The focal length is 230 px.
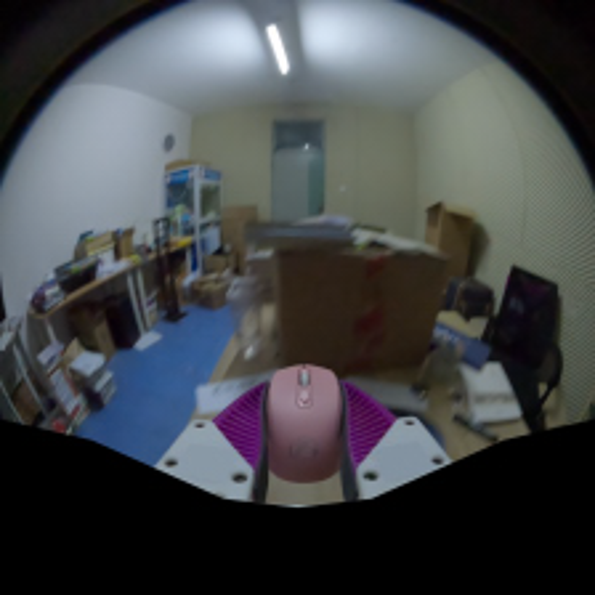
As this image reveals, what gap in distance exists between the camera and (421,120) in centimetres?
259.9

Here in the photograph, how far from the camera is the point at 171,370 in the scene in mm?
1573

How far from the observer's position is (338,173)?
3.412 meters

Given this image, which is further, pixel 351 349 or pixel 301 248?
pixel 351 349

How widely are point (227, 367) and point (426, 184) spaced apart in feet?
12.507

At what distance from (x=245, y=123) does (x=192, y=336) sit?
3.614 meters

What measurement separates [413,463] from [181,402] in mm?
1597

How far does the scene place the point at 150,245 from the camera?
2.475m

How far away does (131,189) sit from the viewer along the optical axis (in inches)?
84.87

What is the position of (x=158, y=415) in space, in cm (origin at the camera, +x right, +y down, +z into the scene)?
(-88.9, 75.5, 112.7)

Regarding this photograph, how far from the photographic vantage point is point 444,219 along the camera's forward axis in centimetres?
175.8

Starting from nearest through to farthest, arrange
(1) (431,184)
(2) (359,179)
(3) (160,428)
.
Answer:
(3) (160,428)
(1) (431,184)
(2) (359,179)

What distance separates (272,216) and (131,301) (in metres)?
2.616

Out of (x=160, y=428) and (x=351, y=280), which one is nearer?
(x=351, y=280)

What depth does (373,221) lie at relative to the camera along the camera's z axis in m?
3.630

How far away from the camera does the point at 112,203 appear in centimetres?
187.0

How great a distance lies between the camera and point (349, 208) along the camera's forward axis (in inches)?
141.28

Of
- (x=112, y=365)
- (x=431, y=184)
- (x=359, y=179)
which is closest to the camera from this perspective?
(x=112, y=365)

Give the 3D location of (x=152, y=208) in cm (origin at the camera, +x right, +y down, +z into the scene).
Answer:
(-209.2, -127.3, 268.6)

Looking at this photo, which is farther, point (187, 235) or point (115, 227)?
point (187, 235)

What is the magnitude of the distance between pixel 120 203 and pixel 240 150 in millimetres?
2252

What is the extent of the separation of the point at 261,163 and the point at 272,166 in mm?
192

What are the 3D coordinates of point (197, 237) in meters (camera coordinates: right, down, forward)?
(-1.404, -0.831, 2.982)
